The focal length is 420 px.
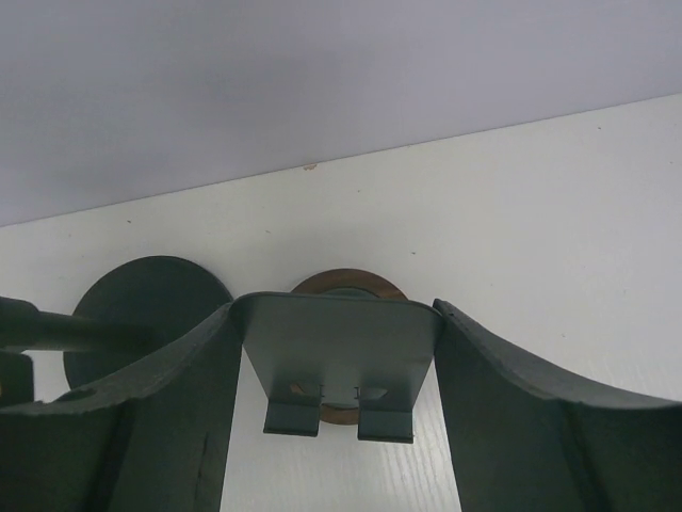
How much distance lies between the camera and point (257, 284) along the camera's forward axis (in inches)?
11.05

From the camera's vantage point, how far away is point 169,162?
265 mm

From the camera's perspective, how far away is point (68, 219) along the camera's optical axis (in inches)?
11.65

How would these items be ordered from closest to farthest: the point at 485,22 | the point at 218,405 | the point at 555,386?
the point at 555,386, the point at 218,405, the point at 485,22

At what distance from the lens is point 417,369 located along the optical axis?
151 millimetres

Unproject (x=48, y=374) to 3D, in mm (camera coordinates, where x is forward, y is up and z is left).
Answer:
(269, -74, 192)

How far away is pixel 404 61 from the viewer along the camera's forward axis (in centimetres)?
22.0

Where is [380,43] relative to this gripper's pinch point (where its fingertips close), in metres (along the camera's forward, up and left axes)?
(0.055, 0.126, -0.020)

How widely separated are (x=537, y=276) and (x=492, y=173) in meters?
0.079

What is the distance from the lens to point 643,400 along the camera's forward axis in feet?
0.202

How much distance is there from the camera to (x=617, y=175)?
293mm

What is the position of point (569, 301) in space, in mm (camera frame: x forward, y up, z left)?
(272, -26, -150)

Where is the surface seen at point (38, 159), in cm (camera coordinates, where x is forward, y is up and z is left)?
(23.6, 5.9, 17.4)

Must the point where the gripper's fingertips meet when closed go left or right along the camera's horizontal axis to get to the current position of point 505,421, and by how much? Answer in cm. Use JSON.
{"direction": "right", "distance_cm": 3.3}

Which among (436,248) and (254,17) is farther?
(436,248)

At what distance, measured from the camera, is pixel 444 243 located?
0.284 meters

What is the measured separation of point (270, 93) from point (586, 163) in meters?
0.227

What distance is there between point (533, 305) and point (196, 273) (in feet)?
0.725

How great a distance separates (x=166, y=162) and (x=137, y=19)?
107 mm

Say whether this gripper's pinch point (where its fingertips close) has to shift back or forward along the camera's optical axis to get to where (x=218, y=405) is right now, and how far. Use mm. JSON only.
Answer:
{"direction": "back", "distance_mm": 38}

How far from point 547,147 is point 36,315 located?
12.58 inches

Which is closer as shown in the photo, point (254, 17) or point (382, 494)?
point (254, 17)

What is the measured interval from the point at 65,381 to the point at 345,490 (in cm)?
19.3

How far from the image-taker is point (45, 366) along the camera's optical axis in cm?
27.1

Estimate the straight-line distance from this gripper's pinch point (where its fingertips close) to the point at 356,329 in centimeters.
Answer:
2.1

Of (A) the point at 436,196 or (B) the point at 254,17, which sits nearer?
(B) the point at 254,17

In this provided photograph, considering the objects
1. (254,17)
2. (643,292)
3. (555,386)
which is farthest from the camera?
(643,292)
